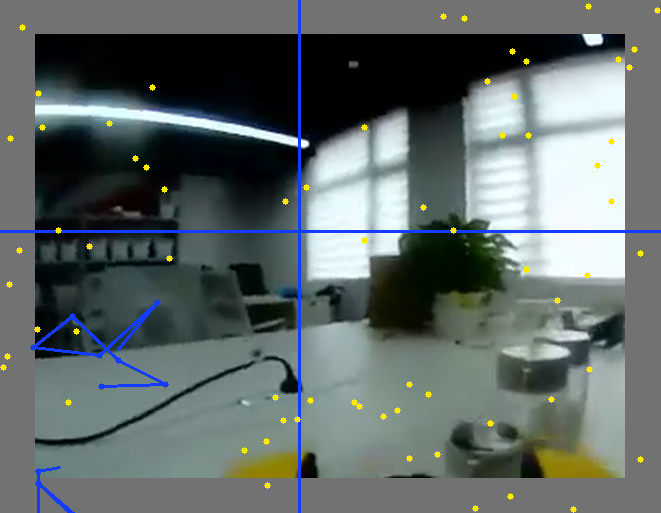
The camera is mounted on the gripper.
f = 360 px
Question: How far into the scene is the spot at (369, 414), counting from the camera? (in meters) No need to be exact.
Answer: 0.4

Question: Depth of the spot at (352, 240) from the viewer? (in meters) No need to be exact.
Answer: 4.0

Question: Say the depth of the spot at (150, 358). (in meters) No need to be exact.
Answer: 0.8

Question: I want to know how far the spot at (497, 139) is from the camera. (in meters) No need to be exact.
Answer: 2.6

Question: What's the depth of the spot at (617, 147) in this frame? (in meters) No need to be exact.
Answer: 1.8

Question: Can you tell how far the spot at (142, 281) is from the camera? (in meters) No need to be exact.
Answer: 1.3

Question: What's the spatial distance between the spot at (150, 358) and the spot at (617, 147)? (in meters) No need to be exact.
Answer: 2.8

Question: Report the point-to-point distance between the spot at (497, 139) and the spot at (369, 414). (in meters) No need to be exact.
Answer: 2.8

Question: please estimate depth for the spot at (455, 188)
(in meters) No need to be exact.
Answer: 2.9

